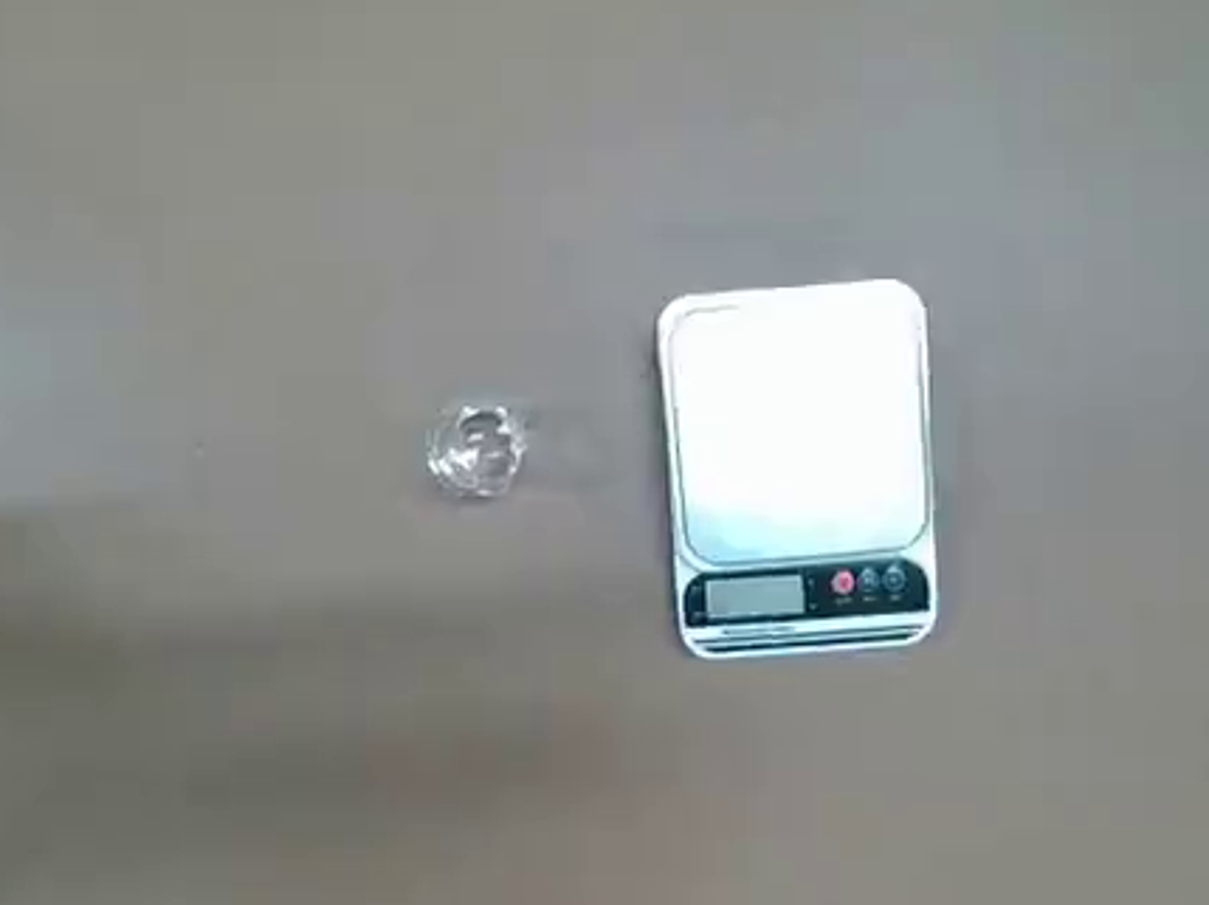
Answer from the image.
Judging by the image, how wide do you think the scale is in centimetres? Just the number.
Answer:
14.2
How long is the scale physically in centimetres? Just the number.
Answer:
20.2
